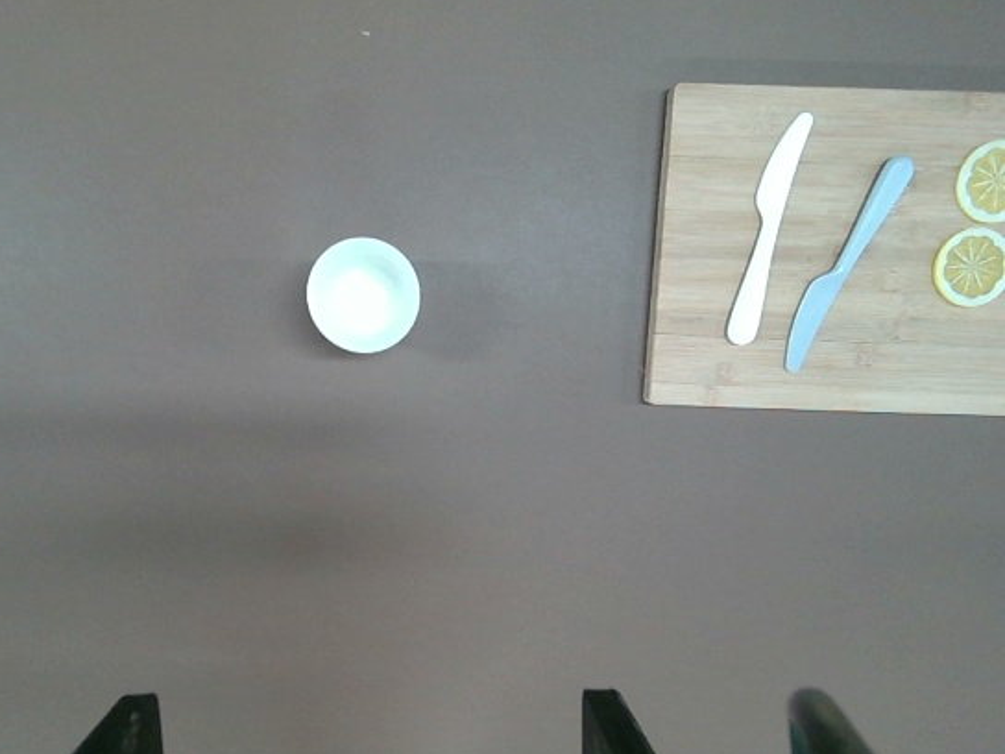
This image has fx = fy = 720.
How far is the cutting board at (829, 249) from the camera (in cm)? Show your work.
True size ≈ 23.6 cm
Edges: (824, 410), (834, 90)
Size in pixels = √((834 - 824)² + (410 - 90)²) = 320 px
Depth = focal length × true size / size in pixels = 720 × 23.6 / 320 = 53.1 cm
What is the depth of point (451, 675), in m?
0.612
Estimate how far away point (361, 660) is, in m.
0.610
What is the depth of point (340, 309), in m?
0.539
